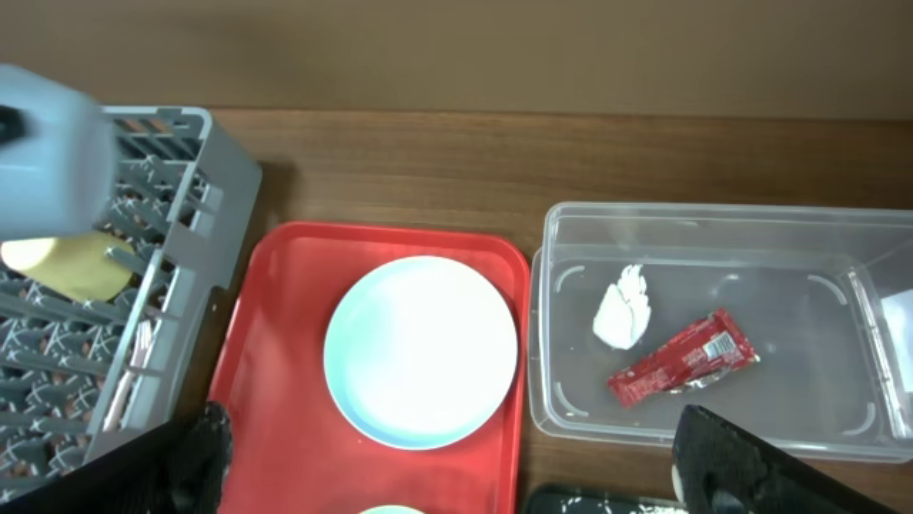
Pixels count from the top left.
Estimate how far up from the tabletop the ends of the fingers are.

The tool tip's height over the tabletop is 35.3 cm.

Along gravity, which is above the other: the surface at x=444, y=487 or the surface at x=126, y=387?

Of the surface at x=444, y=487 and the surface at x=126, y=387, the surface at x=126, y=387 is higher.

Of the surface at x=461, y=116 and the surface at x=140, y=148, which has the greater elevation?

Of the surface at x=461, y=116 and the surface at x=140, y=148, the surface at x=140, y=148 is higher.

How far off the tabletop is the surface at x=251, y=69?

The surface at x=251, y=69 is 6.5 cm above the tabletop.

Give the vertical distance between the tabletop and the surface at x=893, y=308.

Measured up from the tabletop, the surface at x=893, y=308 is at 3.2 cm.

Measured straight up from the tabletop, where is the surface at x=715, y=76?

Relative to the tabletop, the height of the surface at x=715, y=76 is 6.2 cm.

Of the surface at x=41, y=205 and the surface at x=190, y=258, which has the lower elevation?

Of the surface at x=41, y=205 and the surface at x=190, y=258, the surface at x=190, y=258 is lower.

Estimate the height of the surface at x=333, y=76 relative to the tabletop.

Measured up from the tabletop, the surface at x=333, y=76 is at 5.6 cm.

